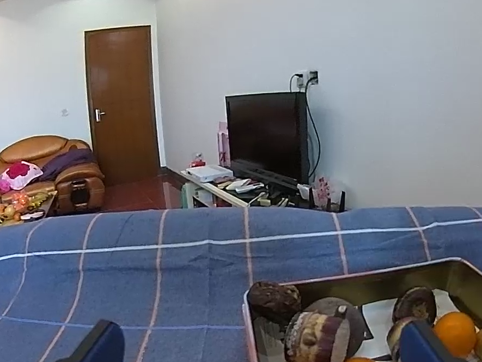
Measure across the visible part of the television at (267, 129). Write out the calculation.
Physical size ≈ 49.1 cm
Endpoints: (266, 93), (270, 184)
Size in pixels = √((270 − 266)² + (184 − 93)²) = 91 px
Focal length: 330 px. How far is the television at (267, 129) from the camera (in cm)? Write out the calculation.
Distance = focal length × physical size ÷ size in pixels = 330 × 49.1 ÷ 91 = 178.1 cm
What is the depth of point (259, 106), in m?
1.740
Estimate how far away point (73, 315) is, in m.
0.280
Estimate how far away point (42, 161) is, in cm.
304.3
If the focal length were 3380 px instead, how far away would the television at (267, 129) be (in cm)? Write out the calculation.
Distance = focal length × physical size ÷ size in pixels = 3380 × 49.1 ÷ 91 = 1823.7 cm
